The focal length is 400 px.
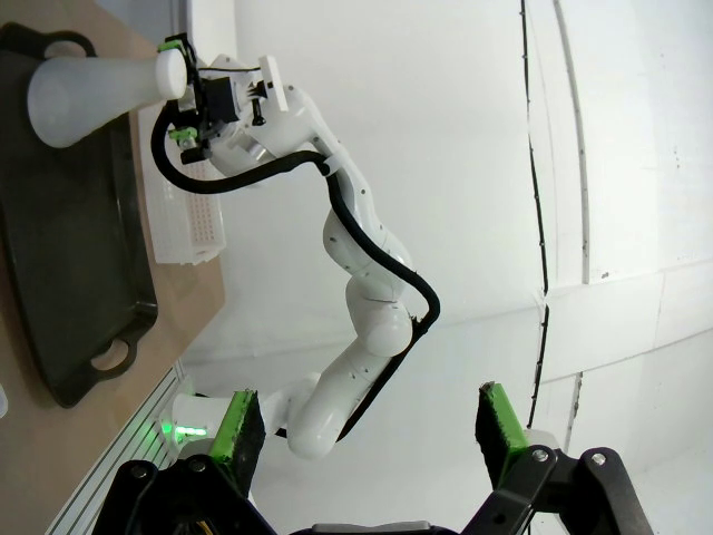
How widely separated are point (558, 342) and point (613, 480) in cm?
180.2

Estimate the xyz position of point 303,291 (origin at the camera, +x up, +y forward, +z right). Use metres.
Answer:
(-0.072, 1.539, -0.201)

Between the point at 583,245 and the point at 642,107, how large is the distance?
71.4cm

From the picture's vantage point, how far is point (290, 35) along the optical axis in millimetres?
1260

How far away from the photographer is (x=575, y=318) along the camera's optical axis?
1613 millimetres

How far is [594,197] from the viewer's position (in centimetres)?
146.9

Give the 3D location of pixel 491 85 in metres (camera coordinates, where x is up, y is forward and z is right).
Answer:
(0.698, 1.338, 0.506)

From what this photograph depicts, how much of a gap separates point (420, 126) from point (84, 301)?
1247mm

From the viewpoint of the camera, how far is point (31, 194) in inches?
12.47

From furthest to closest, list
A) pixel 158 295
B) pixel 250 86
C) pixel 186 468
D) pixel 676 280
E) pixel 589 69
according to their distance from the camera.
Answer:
pixel 676 280 → pixel 589 69 → pixel 158 295 → pixel 250 86 → pixel 186 468

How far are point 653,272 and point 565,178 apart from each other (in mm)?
715

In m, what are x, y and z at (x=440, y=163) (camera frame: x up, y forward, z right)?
(0.397, 1.411, 0.307)

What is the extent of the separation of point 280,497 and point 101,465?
1.532 meters

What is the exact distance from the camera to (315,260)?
1.505 metres

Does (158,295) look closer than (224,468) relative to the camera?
No

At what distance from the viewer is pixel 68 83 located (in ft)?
0.961

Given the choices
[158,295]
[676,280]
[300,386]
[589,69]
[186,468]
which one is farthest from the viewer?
[676,280]

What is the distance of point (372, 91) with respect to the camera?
1332 mm

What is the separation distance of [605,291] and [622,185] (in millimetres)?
481

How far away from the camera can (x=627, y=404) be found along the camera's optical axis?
5.870ft

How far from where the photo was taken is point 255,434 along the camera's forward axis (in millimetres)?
129

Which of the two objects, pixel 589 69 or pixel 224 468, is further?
pixel 589 69

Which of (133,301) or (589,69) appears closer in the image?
(133,301)
